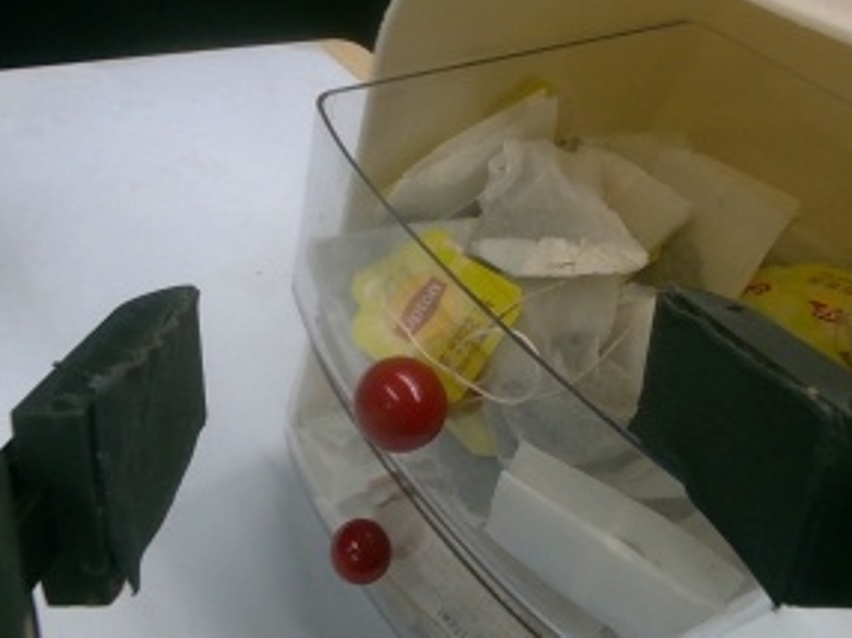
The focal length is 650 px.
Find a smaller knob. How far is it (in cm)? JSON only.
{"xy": [361, 550], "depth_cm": 17.7}
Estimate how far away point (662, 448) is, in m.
0.089
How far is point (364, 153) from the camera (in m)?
0.160
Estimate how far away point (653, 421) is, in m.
0.091
